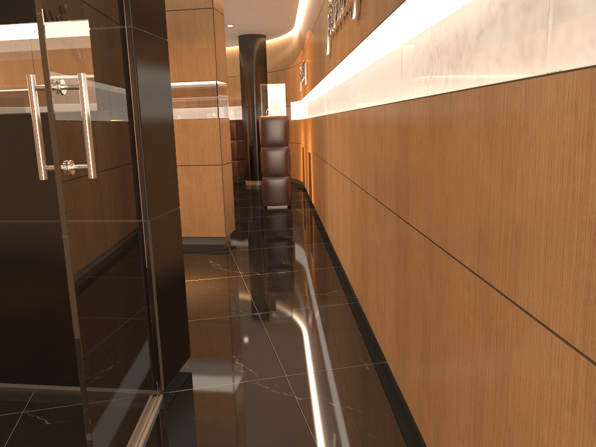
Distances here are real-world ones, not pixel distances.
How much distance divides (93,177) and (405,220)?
4.25ft

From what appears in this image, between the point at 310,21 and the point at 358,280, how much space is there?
4948 millimetres

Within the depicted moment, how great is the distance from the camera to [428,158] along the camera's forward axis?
73.5 inches

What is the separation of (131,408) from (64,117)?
1.24m

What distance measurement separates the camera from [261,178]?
11864mm

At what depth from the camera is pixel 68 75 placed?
64.0 inches

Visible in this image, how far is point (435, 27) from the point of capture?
68.8 inches

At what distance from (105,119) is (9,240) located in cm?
106

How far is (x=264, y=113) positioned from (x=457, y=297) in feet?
23.1

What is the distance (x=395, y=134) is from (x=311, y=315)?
69.9 inches

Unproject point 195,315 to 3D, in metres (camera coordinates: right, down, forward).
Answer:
(-0.75, 0.68, 3.80)

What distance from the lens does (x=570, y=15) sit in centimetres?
96

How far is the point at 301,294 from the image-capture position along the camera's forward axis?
13.8 ft

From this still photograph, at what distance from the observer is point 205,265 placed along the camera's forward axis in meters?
5.15

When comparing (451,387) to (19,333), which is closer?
(451,387)

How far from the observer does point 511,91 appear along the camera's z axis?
1195mm

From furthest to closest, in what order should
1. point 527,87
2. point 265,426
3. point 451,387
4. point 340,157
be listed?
point 340,157
point 265,426
point 451,387
point 527,87

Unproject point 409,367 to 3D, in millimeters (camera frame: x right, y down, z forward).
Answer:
(490, 633, 2267)

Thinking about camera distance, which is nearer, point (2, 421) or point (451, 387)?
point (451, 387)

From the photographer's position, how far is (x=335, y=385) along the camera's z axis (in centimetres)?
273

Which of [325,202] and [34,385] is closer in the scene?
[34,385]

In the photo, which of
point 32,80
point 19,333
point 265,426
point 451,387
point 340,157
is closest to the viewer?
point 32,80

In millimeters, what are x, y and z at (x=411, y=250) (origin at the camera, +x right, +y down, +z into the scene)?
(475, 113, 2152)
